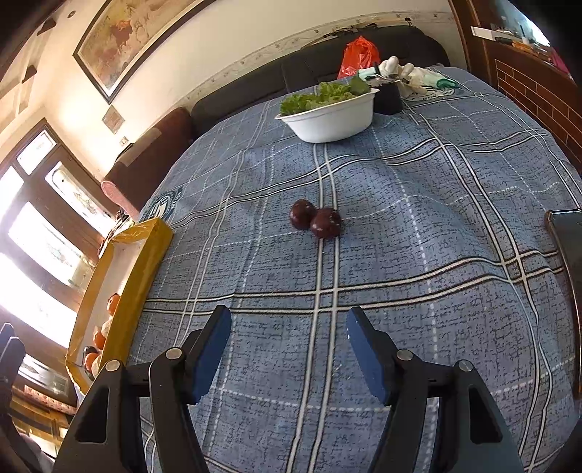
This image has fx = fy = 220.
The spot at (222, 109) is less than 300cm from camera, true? Yes.
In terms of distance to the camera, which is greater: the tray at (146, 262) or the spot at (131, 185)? The spot at (131, 185).
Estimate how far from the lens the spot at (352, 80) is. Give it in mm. About 246mm.
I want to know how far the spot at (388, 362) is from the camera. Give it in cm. About 7.1cm.
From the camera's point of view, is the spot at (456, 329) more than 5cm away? Yes.
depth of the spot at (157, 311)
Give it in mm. About 250mm.
